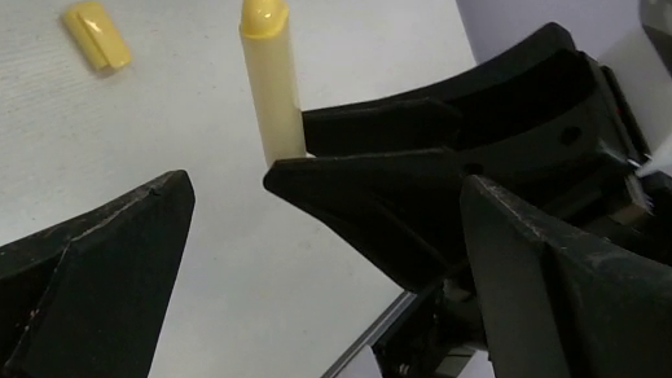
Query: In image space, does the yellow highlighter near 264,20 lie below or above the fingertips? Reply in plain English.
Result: The yellow highlighter near 264,20 appears above the fingertips in the picture.
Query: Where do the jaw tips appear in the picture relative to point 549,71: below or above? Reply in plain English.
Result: The jaw tips appear below point 549,71 in the picture.
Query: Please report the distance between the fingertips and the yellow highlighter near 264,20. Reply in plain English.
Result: About 0.054 m.
